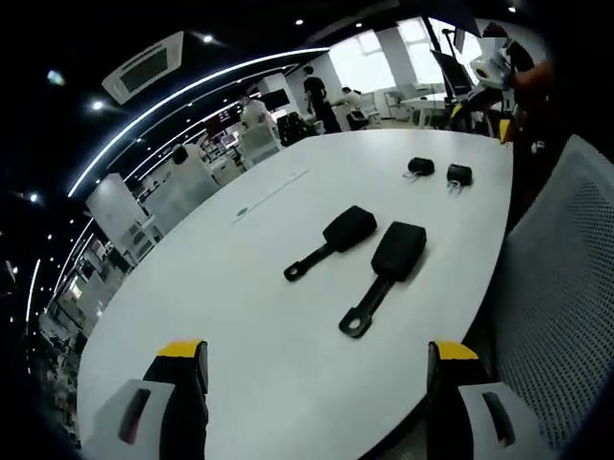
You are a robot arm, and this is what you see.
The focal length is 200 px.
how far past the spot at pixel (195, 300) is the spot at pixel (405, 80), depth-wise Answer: around 2.182 meters
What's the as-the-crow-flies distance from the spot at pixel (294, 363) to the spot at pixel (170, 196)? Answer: around 1.209 meters
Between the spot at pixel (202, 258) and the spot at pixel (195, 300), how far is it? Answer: around 0.152 meters
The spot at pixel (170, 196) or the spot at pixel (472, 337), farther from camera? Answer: the spot at pixel (170, 196)
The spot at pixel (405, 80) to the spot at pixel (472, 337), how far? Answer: around 4.160 meters
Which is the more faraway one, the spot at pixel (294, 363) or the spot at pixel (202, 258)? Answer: the spot at pixel (202, 258)
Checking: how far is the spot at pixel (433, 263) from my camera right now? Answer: around 0.224 meters
